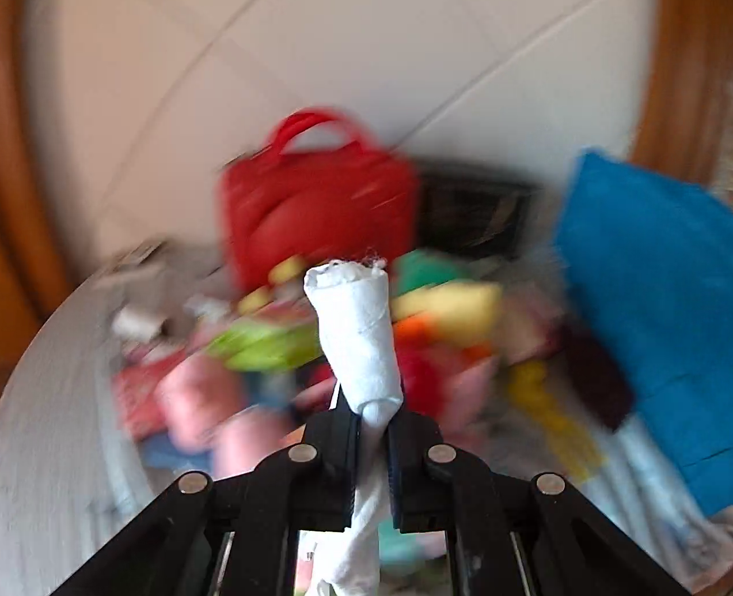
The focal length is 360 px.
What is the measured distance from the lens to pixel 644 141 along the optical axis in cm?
67.0

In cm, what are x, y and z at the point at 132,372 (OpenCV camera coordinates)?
(-30.4, 9.8, 38.1)

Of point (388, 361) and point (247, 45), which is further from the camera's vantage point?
point (247, 45)

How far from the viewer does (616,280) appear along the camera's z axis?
1.346ft

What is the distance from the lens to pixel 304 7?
47.3 centimetres

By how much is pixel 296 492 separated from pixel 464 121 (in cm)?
77.8

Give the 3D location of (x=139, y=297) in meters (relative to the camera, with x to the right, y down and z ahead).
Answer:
(-0.422, 0.001, 0.563)

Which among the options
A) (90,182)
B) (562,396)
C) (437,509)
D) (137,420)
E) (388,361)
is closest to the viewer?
(437,509)

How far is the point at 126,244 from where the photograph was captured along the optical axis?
0.663 meters

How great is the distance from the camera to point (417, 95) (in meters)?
0.629

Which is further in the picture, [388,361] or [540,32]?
[540,32]

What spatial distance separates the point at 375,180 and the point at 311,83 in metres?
0.282

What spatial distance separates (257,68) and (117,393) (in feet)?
1.904

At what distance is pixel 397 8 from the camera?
504mm

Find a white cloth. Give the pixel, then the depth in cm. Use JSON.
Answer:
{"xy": [359, 343], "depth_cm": 9.3}

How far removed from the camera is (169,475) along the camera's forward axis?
0.330 meters

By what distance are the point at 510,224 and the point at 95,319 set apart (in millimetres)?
833

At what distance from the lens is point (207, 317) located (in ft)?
1.569
